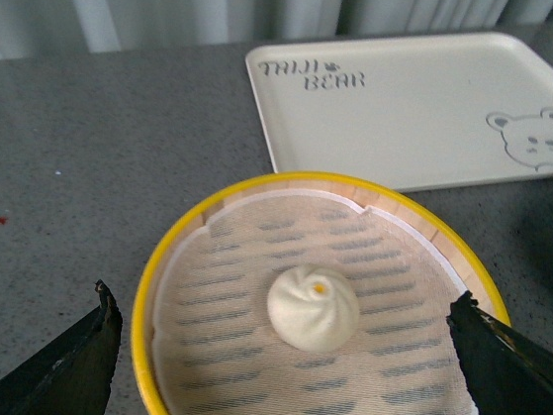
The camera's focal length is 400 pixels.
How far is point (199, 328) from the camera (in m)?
0.253
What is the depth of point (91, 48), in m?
0.548
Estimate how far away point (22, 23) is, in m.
0.511
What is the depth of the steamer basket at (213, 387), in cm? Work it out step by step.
Physical size ≈ 21.1 cm
Edge pixels: (133, 317), (507, 317)
Apparent size = 507 - 133 = 374 px
Depth = focal length · physical size / apparent size = 400 · 21.1 / 374 = 22.6 cm
